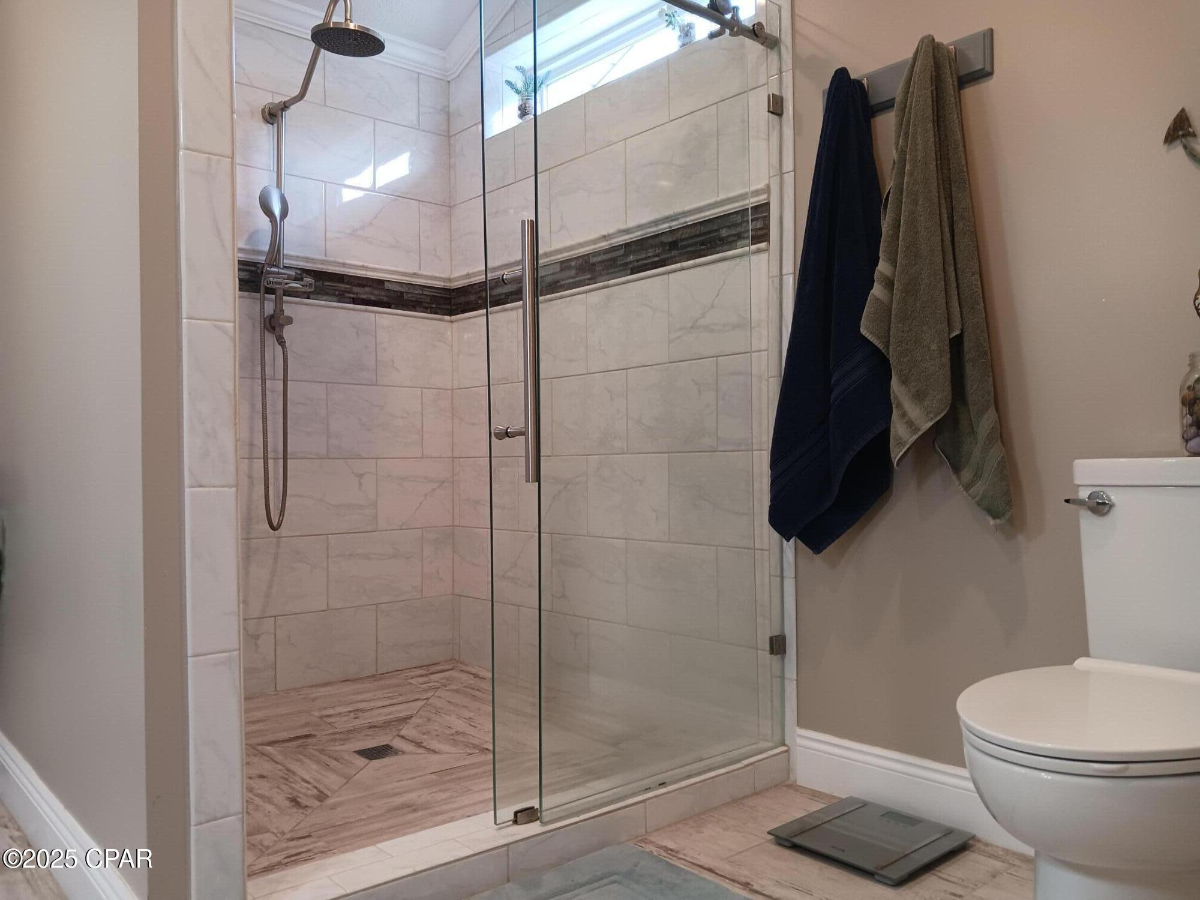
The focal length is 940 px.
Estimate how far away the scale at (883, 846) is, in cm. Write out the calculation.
Edges: (770, 831), (971, 839)
Real size ≈ 41.9 cm
Size in the image = √((971 - 770)² + (839 - 831)²) = 201 px
Depth = focal length · real size / size in the image = 940 · 41.9 / 201 = 196.0 cm
